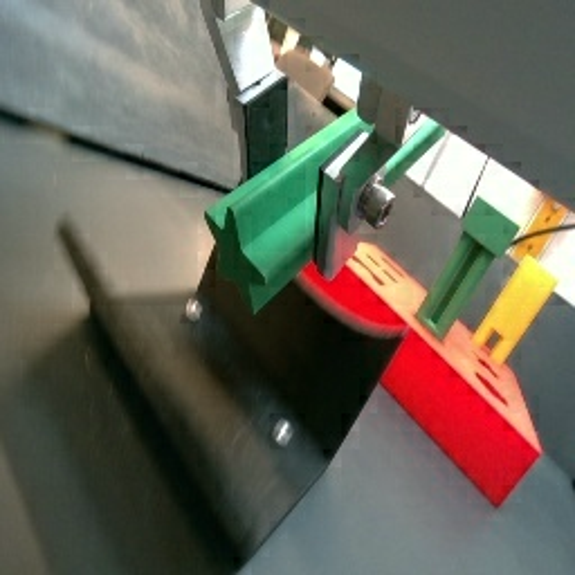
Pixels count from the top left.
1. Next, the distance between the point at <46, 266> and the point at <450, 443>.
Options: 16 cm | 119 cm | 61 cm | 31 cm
31 cm
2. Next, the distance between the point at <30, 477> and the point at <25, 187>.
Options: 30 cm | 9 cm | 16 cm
16 cm
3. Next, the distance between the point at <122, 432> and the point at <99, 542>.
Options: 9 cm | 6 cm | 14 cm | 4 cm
4 cm
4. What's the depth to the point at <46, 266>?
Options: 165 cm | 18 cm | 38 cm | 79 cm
18 cm
